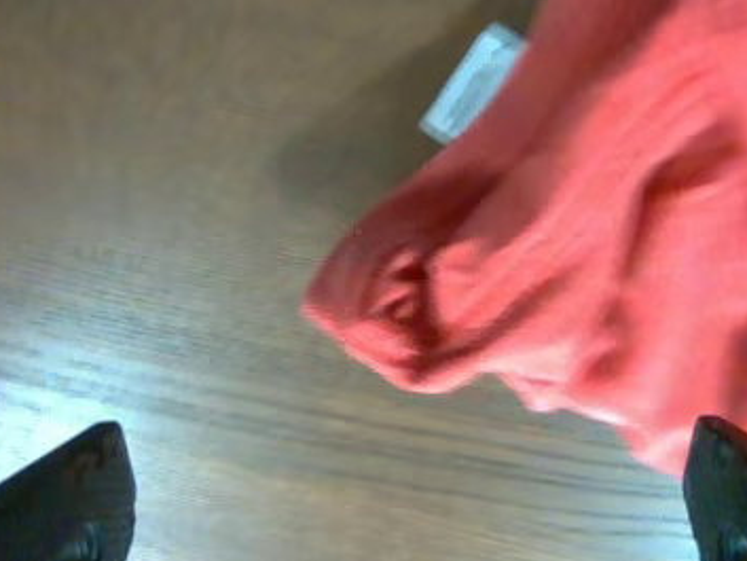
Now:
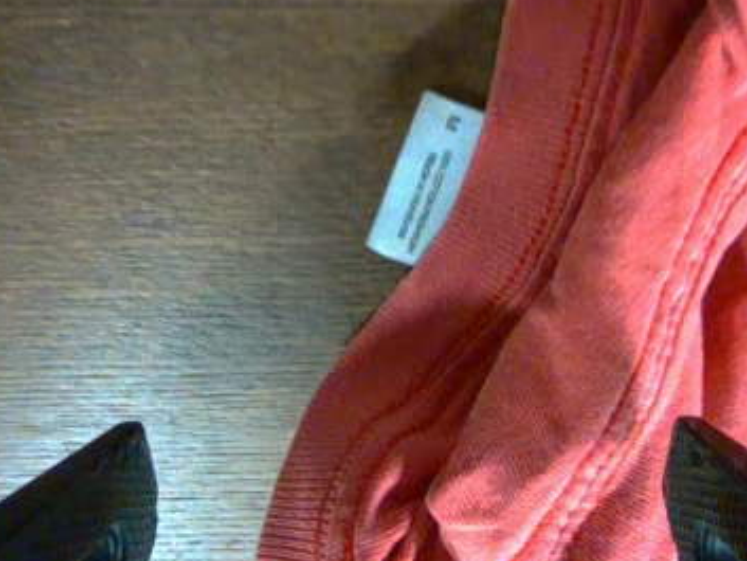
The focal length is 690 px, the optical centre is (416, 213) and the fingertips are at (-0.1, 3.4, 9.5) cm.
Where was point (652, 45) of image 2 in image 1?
[637, 18]
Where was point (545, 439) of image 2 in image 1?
[513, 234]
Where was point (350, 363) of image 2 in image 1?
[392, 199]
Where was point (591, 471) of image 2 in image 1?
[539, 253]
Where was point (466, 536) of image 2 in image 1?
[449, 283]
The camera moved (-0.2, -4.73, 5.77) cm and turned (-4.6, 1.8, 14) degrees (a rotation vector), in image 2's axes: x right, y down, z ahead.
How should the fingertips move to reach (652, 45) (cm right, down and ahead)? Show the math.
Same point in image 1: (637, 18)
Lens distortion: small
Corrected for the turn = (637, 18) rotated by (4.6, -1.8, -14) degrees = (558, -88)
Shift in y = -88 - 45 = -133 px
Pixels from centre = -88 - 213 = -301 px
Depth = (focal length × move down - pixels from centre × move ahead) / shift = (690 × (-4.73) - (-301) × 5.77) / (-133) = (-3263.7 - (-1736.77)) / (-133) = -1526.93 / (-133) = 11.5 cm
Right of the camera = (x - centre x) × depth / focal length = (652 - 416) × 11.5 / 690 = 3.9 cm
Down from the camera = (y - centre y) × depth / focal length = (45 - 213) × 11.5 / 690 = -2.8 cm
Offset = (right, down, depth) - fingertips = (3.9, -2.8, 11.5) - (-0.1, 3.4, 9.5) = (4.0, -6.2, 2.0) cm
Between the fingers? no
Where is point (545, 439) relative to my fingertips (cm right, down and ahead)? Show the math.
Same point in image 1: (513, 234)
Lens distortion: small
Corrected for the turn = (513, 234) rotated by (4.6, -1.8, -14) degrees = (487, 158)
Shift in y = 158 - 439 = -281 px
Pixels from centre = 158 - 213 = -55 px
Depth = (focal length × move down - pixels from centre × move ahead) / shift = (690 × (-4.73) - (-55) × 5.77) / (-281) = (-3263.7 - (-317.35)) / (-281) = -2946.35 / (-281) = 10.5 cm
Right of the camera = (x - centre x) × depth / focal length = (545 - 416) × 10.5 / 690 = 2.0 cm
Down from the camera = (y - centre y) × depth / focal length = (439 - 213) × 10.5 / 690 = 3.4 cm
Offset = (right, down, depth) - fingertips = (2.0, 3.4, 10.5) - (-0.1, 3.4, 9.5) = (2.1, 0.0, 1.0) cm
Between the fingers? maybe
